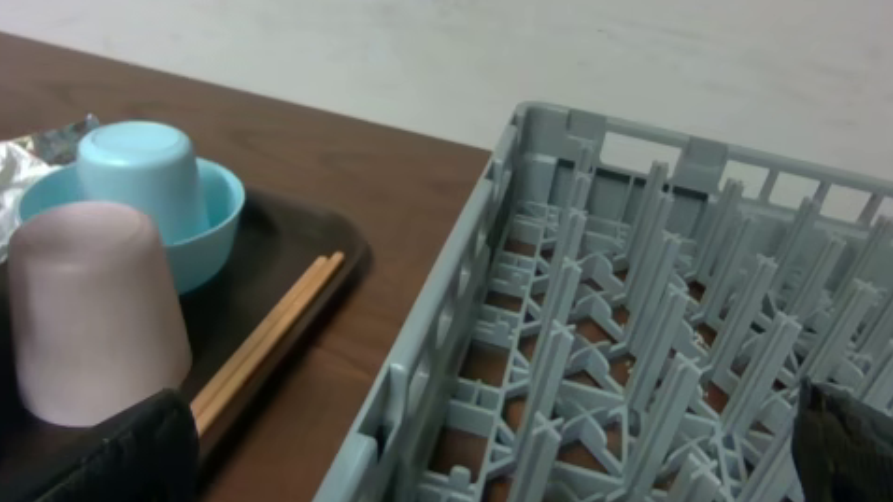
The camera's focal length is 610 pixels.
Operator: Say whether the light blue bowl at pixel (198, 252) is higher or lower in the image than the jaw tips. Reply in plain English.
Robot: In the image, the light blue bowl at pixel (198, 252) appears higher than the jaw tips.
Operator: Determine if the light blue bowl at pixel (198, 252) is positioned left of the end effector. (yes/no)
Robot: yes
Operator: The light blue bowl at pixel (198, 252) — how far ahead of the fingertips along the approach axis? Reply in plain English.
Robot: The axial distance from the jaws to the light blue bowl at pixel (198, 252) is 226 millimeters.
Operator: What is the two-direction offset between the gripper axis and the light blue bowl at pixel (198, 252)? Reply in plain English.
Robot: To line the gripper up with the light blue bowl at pixel (198, 252) in its own frame, it should move 159 millimeters left and 85 millimeters down.
